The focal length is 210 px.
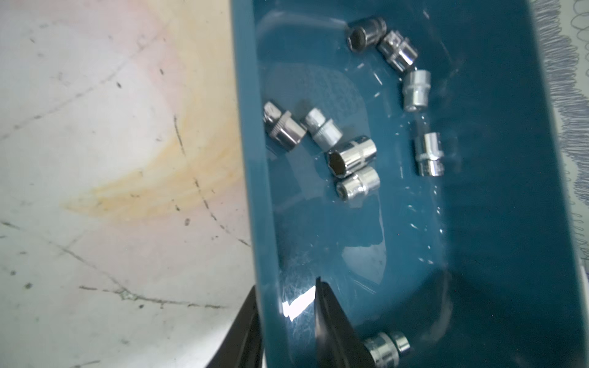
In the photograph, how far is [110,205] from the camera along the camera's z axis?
0.311ft

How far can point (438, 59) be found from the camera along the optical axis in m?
0.14

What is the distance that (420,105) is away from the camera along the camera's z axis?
0.482 ft

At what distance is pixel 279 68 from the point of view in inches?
4.93

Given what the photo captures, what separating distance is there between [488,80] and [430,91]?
33 mm

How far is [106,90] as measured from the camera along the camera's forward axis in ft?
0.32

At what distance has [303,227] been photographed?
124 mm

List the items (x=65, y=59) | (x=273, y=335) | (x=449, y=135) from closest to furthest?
(x=273, y=335) < (x=65, y=59) < (x=449, y=135)

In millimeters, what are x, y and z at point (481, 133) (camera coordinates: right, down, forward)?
(118, -26, 127)

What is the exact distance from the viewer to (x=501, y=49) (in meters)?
0.11

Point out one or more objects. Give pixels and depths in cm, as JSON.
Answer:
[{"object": "chrome sockets", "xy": [350, 156], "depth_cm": 12.1}, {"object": "storage box", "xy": [497, 191], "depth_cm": 12.5}]

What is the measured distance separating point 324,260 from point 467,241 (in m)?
0.10

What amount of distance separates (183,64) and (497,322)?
9.29 inches

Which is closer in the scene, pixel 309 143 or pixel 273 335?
pixel 273 335

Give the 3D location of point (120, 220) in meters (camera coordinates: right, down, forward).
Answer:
(-0.079, 0.018, 0.096)

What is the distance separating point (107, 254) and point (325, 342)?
0.10 m

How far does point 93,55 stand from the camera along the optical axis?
9.6 centimetres

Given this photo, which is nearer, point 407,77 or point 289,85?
point 289,85
